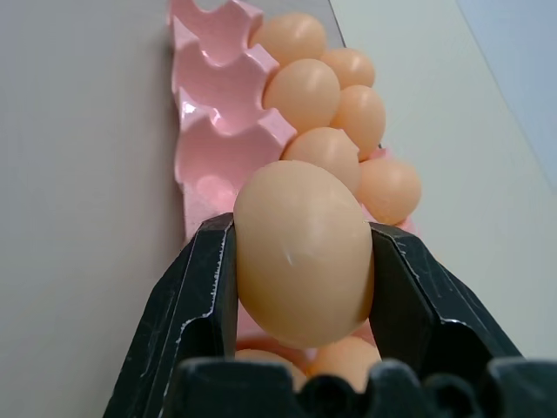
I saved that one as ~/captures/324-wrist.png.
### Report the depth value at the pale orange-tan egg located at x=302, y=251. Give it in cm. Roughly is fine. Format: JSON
{"result_cm": 8}

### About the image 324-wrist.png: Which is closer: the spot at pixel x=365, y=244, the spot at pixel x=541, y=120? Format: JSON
{"result": "spot at pixel x=365, y=244"}

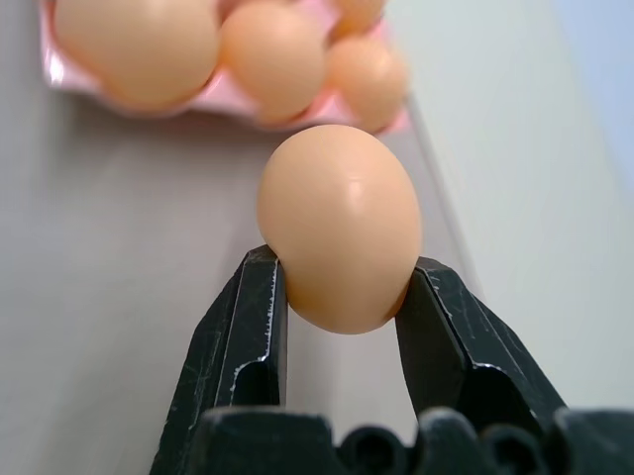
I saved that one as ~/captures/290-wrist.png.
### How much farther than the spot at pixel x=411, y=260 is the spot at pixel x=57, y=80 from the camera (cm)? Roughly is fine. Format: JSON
{"result_cm": 3}

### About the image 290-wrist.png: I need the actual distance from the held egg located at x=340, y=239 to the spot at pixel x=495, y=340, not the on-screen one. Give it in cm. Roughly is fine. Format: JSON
{"result_cm": 3}

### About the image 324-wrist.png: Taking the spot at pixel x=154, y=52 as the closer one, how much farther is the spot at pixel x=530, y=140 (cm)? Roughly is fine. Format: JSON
{"result_cm": 30}

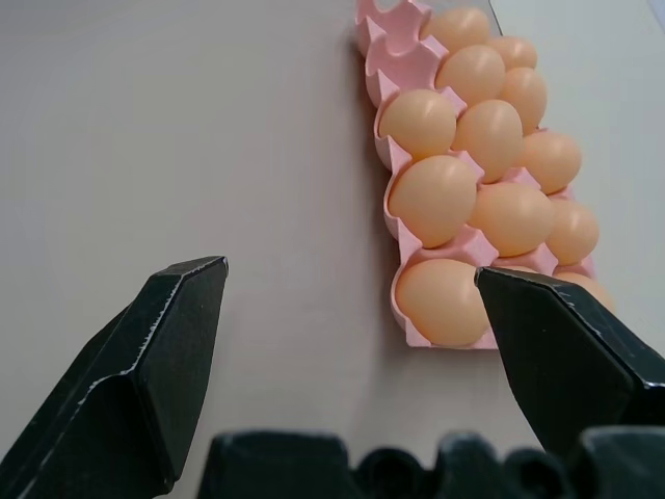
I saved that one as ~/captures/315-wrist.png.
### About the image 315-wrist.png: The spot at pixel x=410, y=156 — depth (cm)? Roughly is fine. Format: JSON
{"result_cm": 21}

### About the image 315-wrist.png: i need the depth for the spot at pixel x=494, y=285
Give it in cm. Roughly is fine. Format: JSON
{"result_cm": 9}

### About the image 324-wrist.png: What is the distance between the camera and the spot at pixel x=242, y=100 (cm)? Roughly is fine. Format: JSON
{"result_cm": 19}

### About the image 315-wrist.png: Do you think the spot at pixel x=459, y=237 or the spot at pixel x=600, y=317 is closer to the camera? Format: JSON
{"result": "spot at pixel x=600, y=317"}

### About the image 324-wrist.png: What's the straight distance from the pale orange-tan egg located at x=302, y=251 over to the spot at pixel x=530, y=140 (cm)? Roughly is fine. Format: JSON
{"result_cm": 57}

